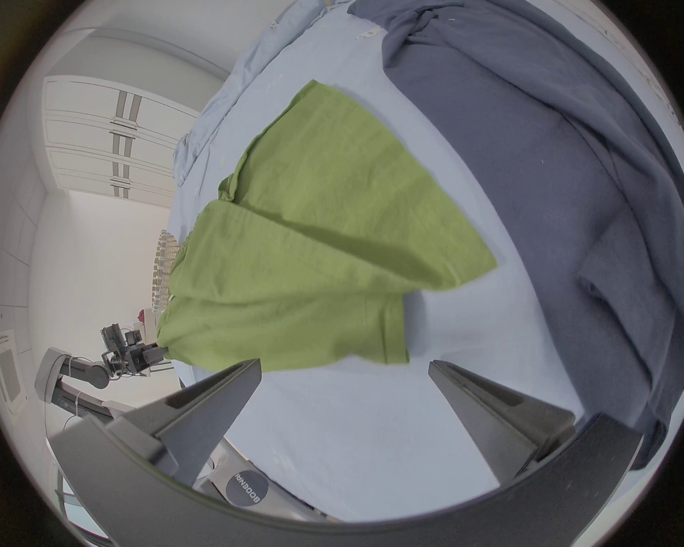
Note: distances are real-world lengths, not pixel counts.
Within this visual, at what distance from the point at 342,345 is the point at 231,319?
123mm

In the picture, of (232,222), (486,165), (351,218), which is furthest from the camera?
(232,222)

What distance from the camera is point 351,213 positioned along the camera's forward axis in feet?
0.409

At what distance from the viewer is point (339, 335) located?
0.118 m

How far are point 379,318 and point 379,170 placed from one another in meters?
0.099

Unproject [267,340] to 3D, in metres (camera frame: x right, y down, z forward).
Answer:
(-0.064, 0.057, 0.146)

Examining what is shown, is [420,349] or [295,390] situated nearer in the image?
[420,349]

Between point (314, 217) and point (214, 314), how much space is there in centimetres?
15.5

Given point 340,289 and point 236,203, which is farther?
point 236,203

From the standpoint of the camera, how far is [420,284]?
0.318ft

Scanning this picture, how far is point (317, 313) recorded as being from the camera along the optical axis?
0.127 m

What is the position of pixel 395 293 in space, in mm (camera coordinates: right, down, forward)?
(32, 12, 106)

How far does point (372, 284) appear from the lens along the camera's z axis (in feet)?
0.355

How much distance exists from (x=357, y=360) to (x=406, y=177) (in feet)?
0.410

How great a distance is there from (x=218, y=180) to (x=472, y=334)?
0.466 meters

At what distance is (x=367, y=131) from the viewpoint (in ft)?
0.406

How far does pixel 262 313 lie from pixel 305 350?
0.167ft

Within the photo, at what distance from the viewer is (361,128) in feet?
0.416

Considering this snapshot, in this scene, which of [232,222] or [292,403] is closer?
[292,403]

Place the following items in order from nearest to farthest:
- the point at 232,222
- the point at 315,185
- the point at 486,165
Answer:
the point at 486,165, the point at 315,185, the point at 232,222

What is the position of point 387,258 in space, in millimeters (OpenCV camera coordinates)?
(27, -9, 109)

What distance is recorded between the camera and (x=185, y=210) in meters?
0.517

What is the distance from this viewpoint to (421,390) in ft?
0.303
